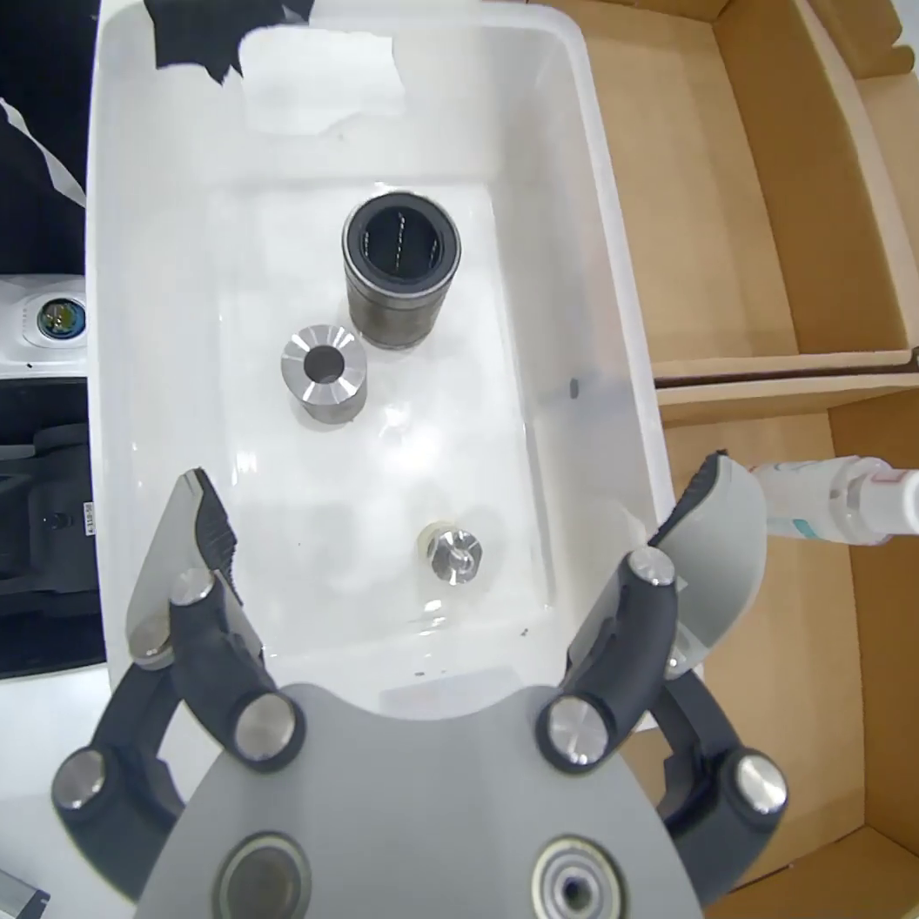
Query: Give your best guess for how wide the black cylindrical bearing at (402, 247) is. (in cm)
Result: 4.8 centimeters
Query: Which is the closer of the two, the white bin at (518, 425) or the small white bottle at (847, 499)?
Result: The small white bottle
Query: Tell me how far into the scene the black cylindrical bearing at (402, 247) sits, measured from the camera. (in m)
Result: 0.202 meters
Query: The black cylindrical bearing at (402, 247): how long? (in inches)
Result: 2.9 inches
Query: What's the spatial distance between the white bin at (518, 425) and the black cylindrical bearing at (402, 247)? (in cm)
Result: 11.7 centimeters
